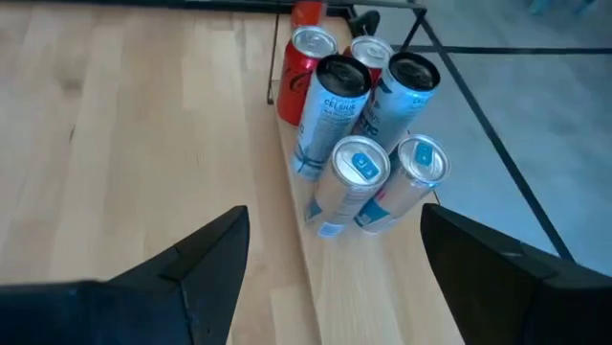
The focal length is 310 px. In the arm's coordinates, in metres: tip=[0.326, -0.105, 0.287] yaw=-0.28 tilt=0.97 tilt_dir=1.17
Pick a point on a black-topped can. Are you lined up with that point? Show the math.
Black-topped can: pixel (325, 115)
Spot straight below the gripper: (269, 332)
Gap right in the image: about 0.027 m
Gap up in the image: about 0.162 m
Image right, in the arm's axes = (cos(yaw), sin(yaw)) = (cos(-0.28), sin(-0.28)) = (0.961, -0.276)
Image up, in the arm's axes = (-sin(yaw), cos(yaw)) = (0.276, 0.961)
Move = gap right * image right + gap up * image up = 0.027 * (0.961, -0.276) + 0.162 * (0.276, 0.961) = (0.071, 0.148) m
Goal = tip + move = (0.326, -0.105) + (0.071, 0.148) = (0.397, 0.043) m
Distance to move = sqrt(0.071^2 + 0.148^2) = 0.164 m
Lined up (within 0.02 m)? 0.164 >= 0.02, so no
